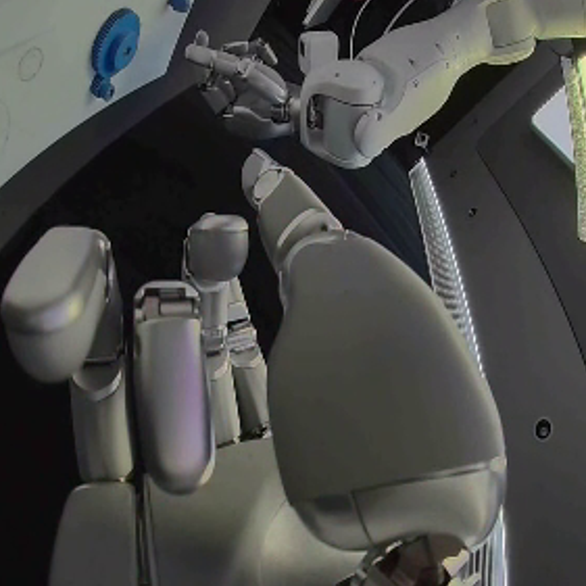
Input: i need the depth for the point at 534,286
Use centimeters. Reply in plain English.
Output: The z-distance from the camera to the point at 534,286 is 123.6 cm.
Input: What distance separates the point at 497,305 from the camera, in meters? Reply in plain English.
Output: The z-distance from the camera to the point at 497,305 is 1.412 m.
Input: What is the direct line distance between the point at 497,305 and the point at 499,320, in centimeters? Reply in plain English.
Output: Measured in 3D, the distance from the point at 497,305 to the point at 499,320 is 8.6 cm.
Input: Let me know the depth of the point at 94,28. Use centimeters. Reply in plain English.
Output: The depth of the point at 94,28 is 16.4 cm.
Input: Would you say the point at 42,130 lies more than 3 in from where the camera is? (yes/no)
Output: yes
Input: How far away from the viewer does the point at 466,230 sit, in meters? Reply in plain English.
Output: Relative to the camera, the point at 466,230 sits at a depth of 1.884 m.
